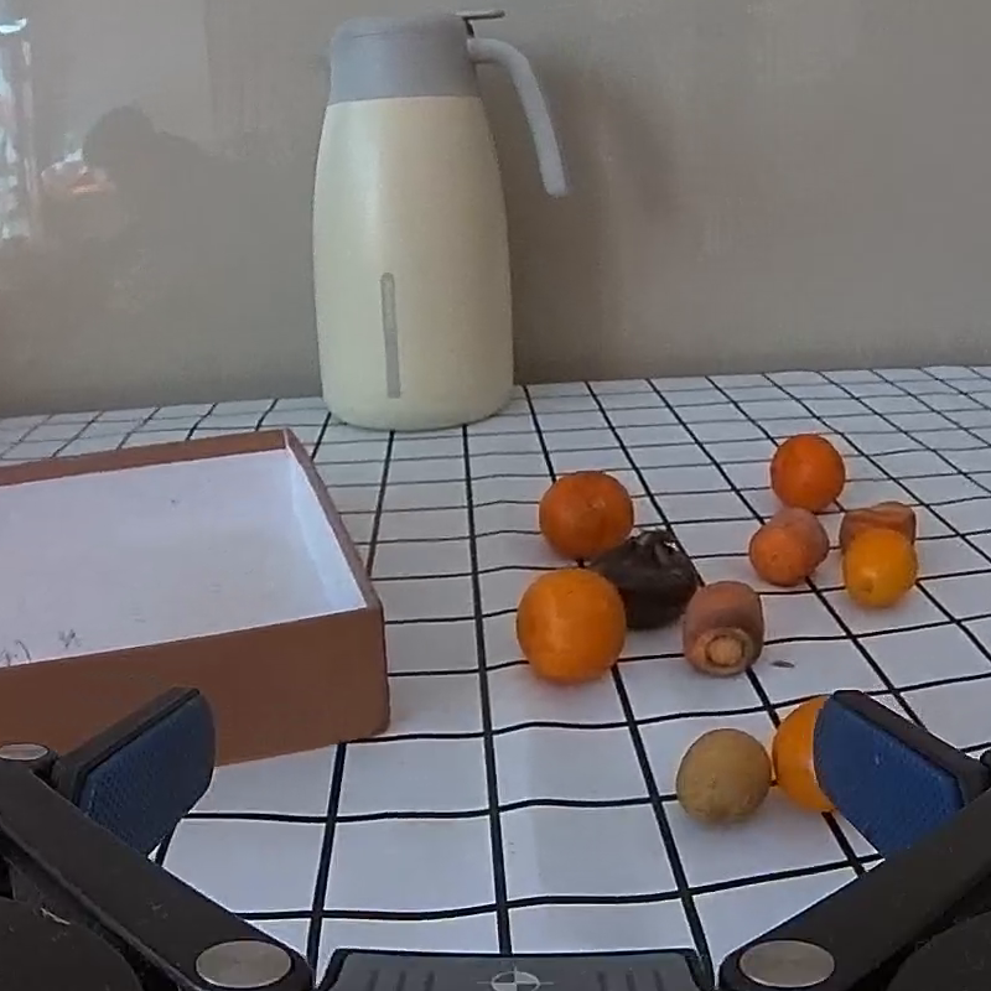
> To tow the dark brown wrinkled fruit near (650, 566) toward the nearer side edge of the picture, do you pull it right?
yes
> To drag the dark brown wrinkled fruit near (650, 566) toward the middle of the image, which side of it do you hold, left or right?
left
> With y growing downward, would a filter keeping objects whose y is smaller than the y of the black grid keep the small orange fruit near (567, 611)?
yes
